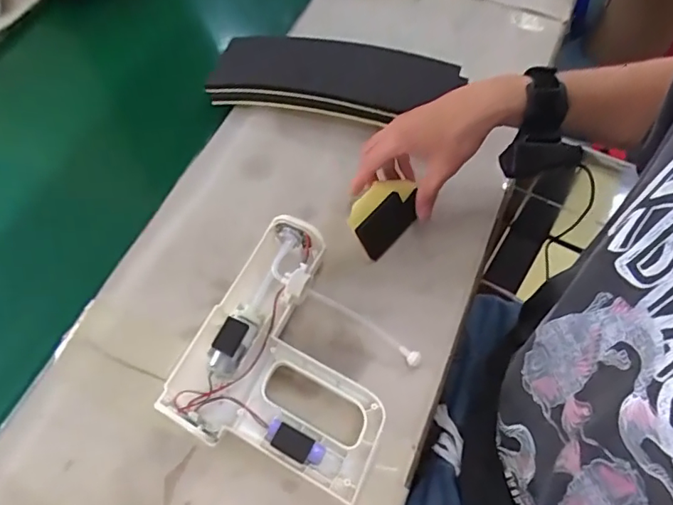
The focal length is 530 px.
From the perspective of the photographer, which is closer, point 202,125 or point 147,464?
point 147,464

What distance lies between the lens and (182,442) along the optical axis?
1.488 ft

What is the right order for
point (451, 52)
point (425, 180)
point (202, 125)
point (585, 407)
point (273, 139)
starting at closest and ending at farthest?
point (585, 407) → point (425, 180) → point (273, 139) → point (202, 125) → point (451, 52)

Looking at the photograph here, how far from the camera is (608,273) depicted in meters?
0.334

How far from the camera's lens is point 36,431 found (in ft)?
1.521

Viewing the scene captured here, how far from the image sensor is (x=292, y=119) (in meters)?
0.614

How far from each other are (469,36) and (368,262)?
415 millimetres

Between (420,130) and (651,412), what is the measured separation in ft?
1.018

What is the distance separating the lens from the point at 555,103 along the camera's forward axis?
0.473 meters

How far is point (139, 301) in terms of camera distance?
0.517 metres

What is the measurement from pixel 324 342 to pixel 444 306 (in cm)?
12.2

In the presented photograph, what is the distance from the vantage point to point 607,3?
4.989 feet

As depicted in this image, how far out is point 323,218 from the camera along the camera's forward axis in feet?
1.900

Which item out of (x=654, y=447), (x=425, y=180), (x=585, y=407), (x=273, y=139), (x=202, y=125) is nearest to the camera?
(x=654, y=447)

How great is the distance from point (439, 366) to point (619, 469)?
18.2cm

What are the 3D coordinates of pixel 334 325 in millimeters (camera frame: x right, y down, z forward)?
(-2, 69, 498)

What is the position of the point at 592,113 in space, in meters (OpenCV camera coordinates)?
(0.231, -0.125, 0.477)

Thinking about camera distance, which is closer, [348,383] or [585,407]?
[585,407]

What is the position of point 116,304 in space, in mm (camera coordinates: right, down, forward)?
(-217, 51, 521)

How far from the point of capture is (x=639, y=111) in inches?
18.63

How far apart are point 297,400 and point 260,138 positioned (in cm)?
30.8

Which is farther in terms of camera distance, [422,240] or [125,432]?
[422,240]

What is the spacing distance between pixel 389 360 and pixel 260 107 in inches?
13.28
